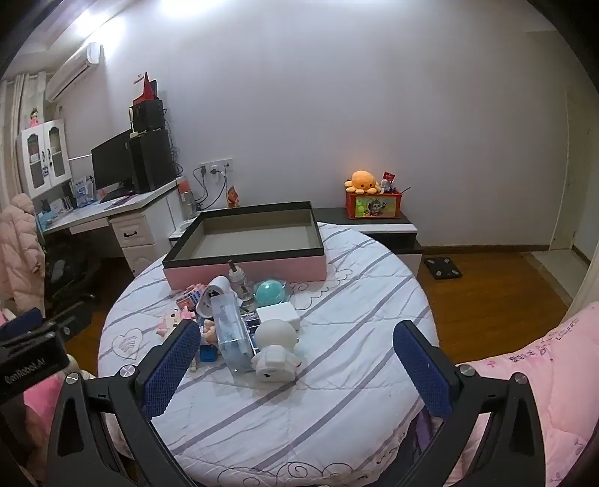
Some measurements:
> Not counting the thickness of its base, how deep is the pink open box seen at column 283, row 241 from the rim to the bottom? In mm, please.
About 51 mm
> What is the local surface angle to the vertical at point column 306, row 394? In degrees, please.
About 90 deg
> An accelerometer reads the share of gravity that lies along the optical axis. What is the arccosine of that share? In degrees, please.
About 62 deg
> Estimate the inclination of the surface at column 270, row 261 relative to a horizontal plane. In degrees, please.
About 84 deg
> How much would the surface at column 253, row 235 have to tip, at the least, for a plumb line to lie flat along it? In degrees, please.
About 88 deg
